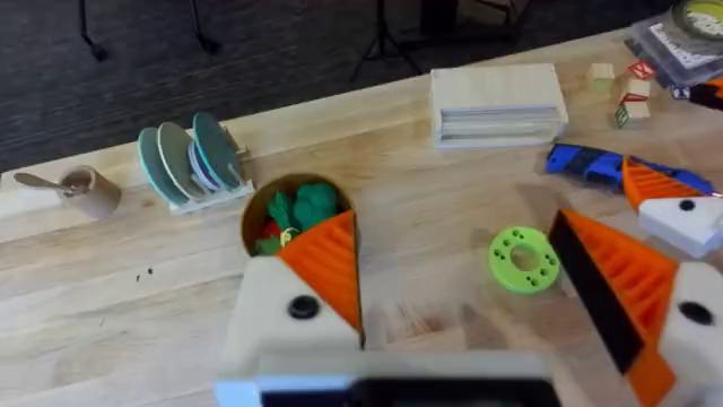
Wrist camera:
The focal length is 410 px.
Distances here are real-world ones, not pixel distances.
dist point (360, 32) to point (203, 122)	62.5 in
farther one between point (124, 369) and point (360, 32)	point (360, 32)
further back: point (83, 36) or point (96, 383)	point (83, 36)
point (130, 345) depth	21.5 in
point (312, 224) z-depth	19.6 in
